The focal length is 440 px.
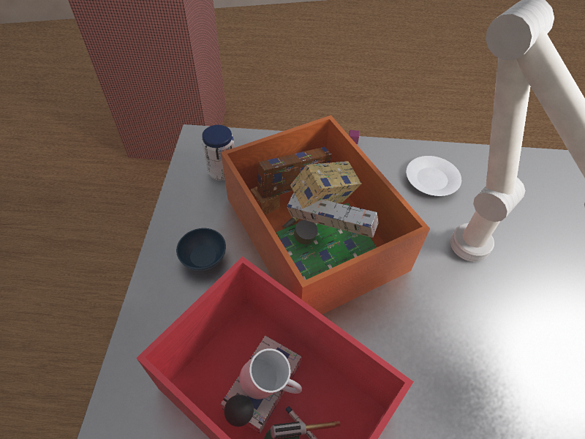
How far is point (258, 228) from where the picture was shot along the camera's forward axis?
3.199ft

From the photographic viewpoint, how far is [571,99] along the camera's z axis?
706mm

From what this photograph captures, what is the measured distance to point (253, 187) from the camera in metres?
1.170

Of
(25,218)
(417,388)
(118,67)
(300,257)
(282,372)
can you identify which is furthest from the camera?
(25,218)

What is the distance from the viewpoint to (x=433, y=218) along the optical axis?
1147 millimetres

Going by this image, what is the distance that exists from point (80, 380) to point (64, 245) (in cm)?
67.9

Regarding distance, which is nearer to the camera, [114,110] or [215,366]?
[215,366]

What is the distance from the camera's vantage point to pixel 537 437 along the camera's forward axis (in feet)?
2.736

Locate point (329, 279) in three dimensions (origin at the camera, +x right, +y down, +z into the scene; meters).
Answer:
(0.071, 0.115, 0.856)

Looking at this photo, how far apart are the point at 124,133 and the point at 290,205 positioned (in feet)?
5.447

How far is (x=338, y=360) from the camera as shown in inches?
33.64

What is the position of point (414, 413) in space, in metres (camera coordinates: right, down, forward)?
(0.235, 0.375, 0.855)

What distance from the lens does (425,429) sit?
0.839m

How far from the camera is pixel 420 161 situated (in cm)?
125.3

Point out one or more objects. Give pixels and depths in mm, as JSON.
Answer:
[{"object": "cylinder", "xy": [306, 232], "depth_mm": 979}, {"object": "mug", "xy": [267, 374], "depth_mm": 843}, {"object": "plate", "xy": [433, 175], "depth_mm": 1232}, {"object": "box", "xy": [287, 170], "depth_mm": 1067}]

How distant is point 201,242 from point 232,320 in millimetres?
219

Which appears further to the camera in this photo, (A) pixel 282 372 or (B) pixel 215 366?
(B) pixel 215 366

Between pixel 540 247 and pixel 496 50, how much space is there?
0.577 m
